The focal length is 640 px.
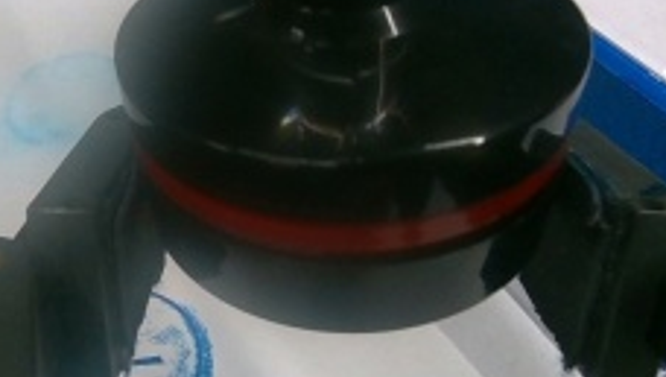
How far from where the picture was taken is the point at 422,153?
66 millimetres

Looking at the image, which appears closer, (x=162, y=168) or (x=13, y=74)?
(x=162, y=168)

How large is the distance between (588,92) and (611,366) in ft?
0.494

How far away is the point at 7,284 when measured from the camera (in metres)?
0.063

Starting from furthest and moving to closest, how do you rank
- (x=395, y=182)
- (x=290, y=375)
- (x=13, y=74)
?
(x=13, y=74) → (x=290, y=375) → (x=395, y=182)

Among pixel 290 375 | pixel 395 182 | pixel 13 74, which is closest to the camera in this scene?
pixel 395 182

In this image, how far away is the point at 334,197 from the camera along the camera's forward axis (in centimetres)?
6.8

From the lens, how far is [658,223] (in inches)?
2.90

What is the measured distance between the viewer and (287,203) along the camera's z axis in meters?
0.069

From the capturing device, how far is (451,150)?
0.067 meters

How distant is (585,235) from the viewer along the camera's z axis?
3.25 inches

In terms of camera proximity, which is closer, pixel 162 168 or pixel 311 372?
pixel 162 168

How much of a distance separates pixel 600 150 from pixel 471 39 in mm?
24

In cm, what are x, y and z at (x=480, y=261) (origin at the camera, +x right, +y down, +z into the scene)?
(1.8, 0.9, 7.9)

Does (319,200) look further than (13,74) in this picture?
No

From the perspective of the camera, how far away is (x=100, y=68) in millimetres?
216

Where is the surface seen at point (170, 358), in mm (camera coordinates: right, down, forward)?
(-40, 41, 157)

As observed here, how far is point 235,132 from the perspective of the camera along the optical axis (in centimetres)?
7.0

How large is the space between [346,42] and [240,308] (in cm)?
3.7

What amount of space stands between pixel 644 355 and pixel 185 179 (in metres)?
0.059

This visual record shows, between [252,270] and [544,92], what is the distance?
0.039 meters

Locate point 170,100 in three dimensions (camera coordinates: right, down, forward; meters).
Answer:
(-0.020, -0.011, 0.074)
